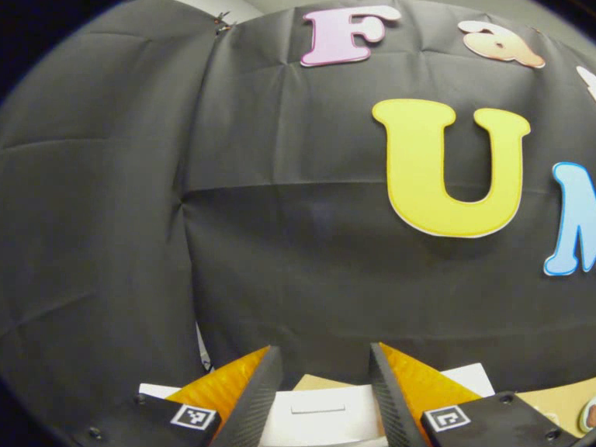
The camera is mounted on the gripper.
Q1. Find the distance between the spot at (157, 310) and the camera. Give it in metres. Roughly is fine. Reply in plain English.
A1. 0.60 m, roughly.

Q2. Let me know the depth of the spot at (163, 148). Give it in metres. Roughly is fine. Reply in plain English.
A2. 0.66 m.

Q3. What's the distance from my viewpoint to the spot at (433, 339) (metres)? Roughly is fine. Reply in plain English.
A3. Its depth is about 0.49 m.

Q4. what's the real distance the spot at (433, 339) to the spot at (242, 101)
Give it in metres. Roughly is fine. Reply in plain English.
A4. Just about 0.96 m.

Q5. Quick one: depth of the spot at (242, 101) (metres)? Roughly is fine. Reply in plain English.
A5. 0.70 m, roughly.

